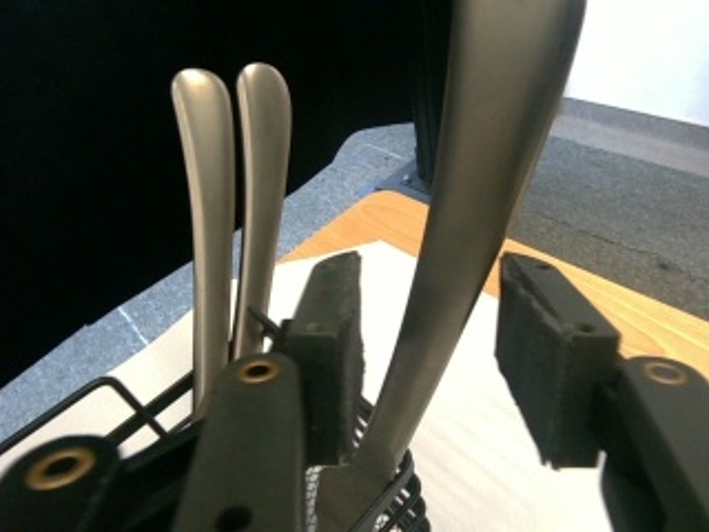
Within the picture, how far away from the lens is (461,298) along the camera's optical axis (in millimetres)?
76

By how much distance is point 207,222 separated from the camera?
162 mm

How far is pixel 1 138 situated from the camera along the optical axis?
83.8cm

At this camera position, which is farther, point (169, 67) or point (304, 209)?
point (304, 209)

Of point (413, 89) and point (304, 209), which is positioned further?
point (304, 209)

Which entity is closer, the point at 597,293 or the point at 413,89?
the point at 597,293

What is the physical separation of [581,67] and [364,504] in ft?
5.850

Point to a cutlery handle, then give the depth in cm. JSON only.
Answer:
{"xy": [475, 200], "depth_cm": 7.8}

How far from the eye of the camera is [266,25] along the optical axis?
105.6cm

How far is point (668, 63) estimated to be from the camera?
1.349m

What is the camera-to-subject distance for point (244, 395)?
6.6cm

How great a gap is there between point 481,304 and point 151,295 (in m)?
1.257

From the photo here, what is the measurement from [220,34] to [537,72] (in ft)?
3.505

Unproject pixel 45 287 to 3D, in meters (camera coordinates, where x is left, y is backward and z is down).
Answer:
(0.608, -0.987, 0.042)

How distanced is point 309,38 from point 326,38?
0.055 m

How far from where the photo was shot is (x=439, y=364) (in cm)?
8.4

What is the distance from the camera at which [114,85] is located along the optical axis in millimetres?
906

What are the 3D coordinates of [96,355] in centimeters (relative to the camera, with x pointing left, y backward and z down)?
(65.4, -126.6, 22.9)
